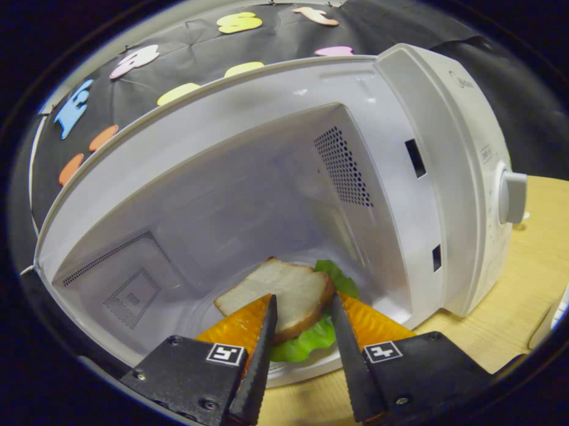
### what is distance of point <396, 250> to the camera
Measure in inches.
4.1 in

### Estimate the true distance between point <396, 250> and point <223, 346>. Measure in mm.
111 mm

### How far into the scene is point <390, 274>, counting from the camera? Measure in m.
0.123 m

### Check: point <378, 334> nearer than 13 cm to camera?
yes

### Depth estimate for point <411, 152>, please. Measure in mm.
85 mm

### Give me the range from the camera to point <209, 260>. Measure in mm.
365 mm

